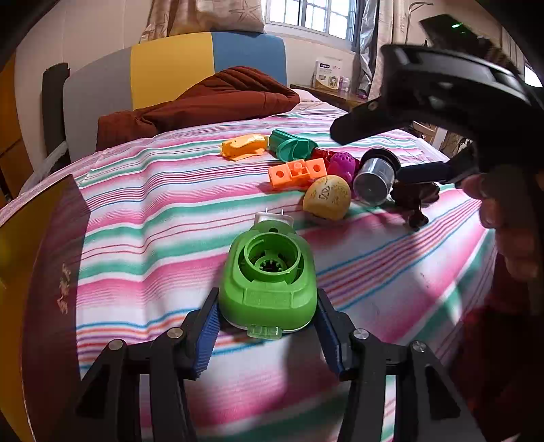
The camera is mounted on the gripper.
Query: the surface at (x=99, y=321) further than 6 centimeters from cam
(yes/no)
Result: Yes
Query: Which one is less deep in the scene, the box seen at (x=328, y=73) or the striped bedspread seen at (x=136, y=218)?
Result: The striped bedspread
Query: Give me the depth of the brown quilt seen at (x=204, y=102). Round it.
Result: 37 centimeters
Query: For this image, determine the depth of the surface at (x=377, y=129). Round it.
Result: 9 centimeters
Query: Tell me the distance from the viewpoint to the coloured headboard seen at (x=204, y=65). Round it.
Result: 66 centimeters
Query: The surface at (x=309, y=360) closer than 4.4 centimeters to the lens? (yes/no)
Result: No
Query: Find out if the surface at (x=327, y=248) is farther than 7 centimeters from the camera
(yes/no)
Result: Yes
